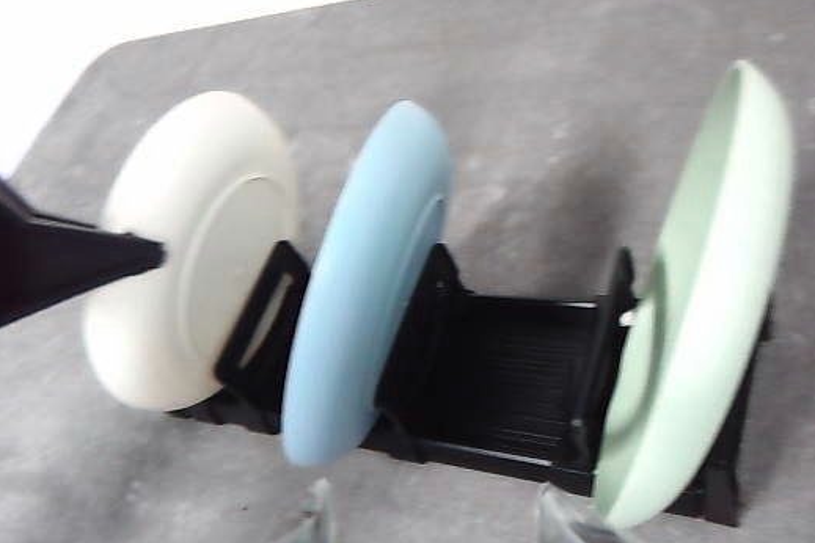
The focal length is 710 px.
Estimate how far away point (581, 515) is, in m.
0.12
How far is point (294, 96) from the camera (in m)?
0.70
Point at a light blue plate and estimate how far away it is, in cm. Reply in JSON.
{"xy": [387, 222], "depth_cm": 29.8}
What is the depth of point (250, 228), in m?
0.43
